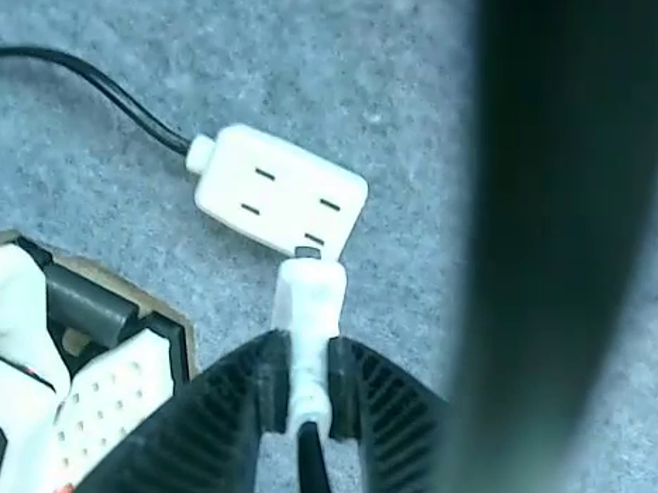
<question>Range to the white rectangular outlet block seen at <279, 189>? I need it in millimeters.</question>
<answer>197 millimeters</answer>
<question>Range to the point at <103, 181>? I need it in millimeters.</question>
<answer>222 millimeters</answer>
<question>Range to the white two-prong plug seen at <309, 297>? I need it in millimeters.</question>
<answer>140 millimeters</answer>
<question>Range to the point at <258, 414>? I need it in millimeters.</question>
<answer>112 millimeters</answer>
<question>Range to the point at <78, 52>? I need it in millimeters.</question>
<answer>209 millimeters</answer>
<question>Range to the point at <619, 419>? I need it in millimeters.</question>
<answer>224 millimeters</answer>
